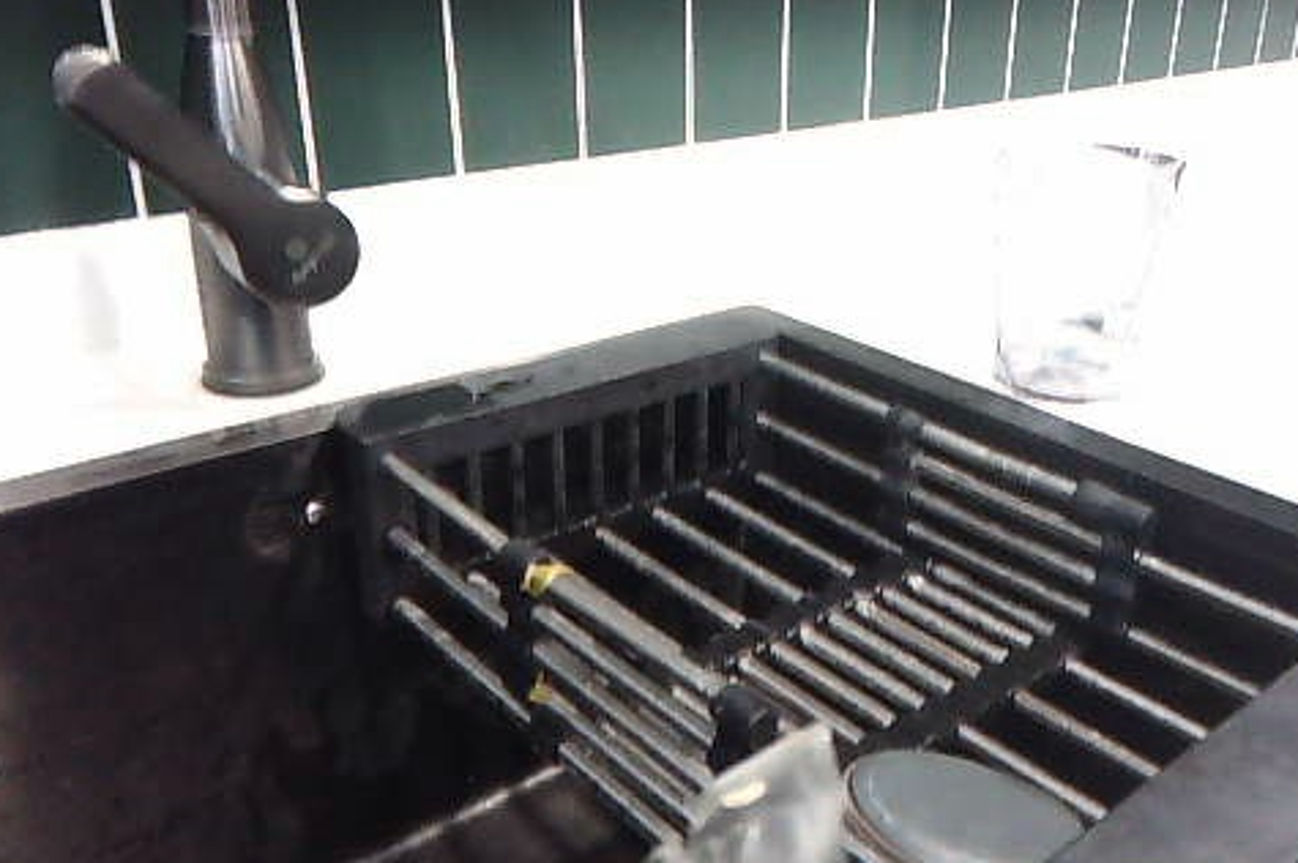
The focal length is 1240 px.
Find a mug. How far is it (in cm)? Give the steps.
Pixel: (1078, 269)
Endpoints: (1055, 400), (1098, 142)
Span in pixels = √((1098 − 1055)² + (400 − 142)²) = 262 px
True span ≈ 11.1 cm
Depth = focal length × true span / span in pixels = 1240 × 11.1 / 262 = 52.5 cm
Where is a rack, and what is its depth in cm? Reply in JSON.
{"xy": [799, 593], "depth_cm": 51.5}
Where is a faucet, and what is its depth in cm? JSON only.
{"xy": [239, 181], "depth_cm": 42.7}
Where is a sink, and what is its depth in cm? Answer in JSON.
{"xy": [1209, 850], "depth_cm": 27.8}
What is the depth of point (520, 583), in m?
0.403
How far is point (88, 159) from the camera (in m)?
0.523
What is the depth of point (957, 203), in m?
0.885
